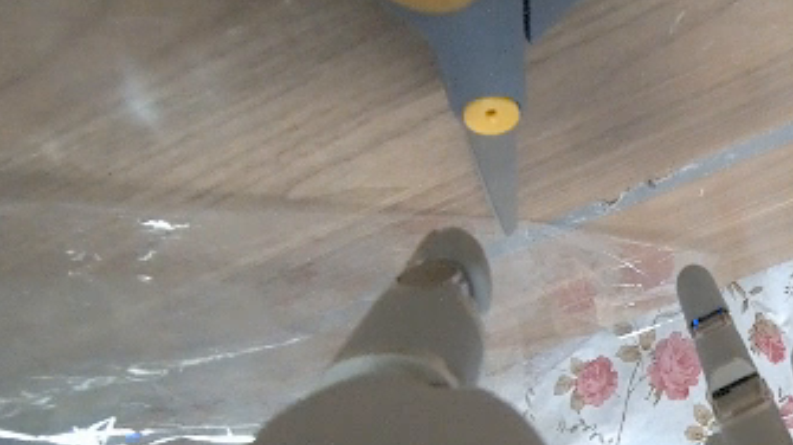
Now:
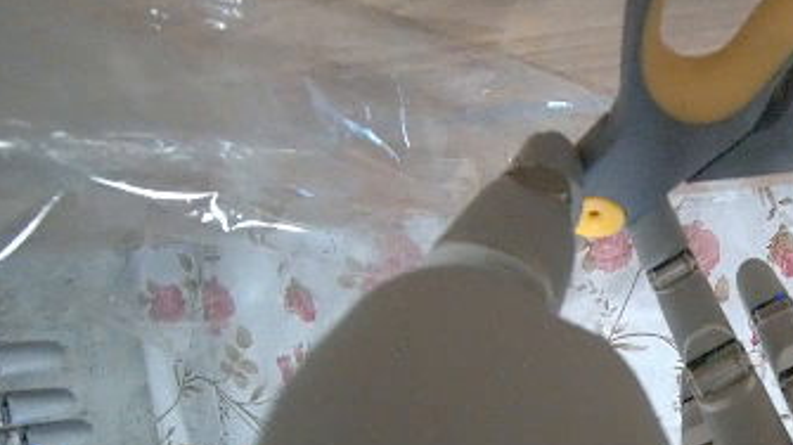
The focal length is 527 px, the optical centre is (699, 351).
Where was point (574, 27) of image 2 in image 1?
[471, 166]
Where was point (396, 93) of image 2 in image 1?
[320, 279]
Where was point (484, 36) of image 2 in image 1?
[387, 199]
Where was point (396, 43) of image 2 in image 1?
[303, 227]
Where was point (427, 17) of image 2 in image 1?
[322, 193]
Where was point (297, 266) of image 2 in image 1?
out of view
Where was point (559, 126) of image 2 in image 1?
[501, 271]
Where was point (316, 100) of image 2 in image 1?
[243, 304]
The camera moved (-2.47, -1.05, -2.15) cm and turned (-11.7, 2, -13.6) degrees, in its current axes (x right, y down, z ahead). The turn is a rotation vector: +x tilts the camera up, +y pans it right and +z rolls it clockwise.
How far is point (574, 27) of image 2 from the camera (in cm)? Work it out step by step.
Match in image 1: (471, 166)
Lens distortion: small, but non-square pixels can throw off triangulation
Estimated depth ≈ 20.8 cm
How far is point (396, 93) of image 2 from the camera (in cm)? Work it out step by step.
Match in image 1: (320, 279)
Lens distortion: small, but non-square pixels can throw off triangulation
Estimated depth ≈ 25.5 cm
